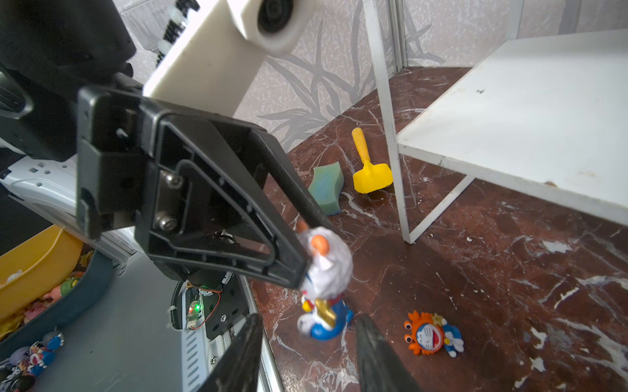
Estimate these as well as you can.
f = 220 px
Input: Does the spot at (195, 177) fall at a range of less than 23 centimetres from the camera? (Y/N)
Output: Y
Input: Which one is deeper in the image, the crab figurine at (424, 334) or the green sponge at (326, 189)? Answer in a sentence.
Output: The green sponge is deeper.
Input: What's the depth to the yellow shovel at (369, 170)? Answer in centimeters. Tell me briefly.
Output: Estimated at 44.5 centimetres.
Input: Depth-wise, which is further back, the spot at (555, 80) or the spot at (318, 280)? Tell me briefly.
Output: the spot at (555, 80)
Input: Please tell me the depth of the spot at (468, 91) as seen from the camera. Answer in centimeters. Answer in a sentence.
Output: Its depth is about 22.4 centimetres.
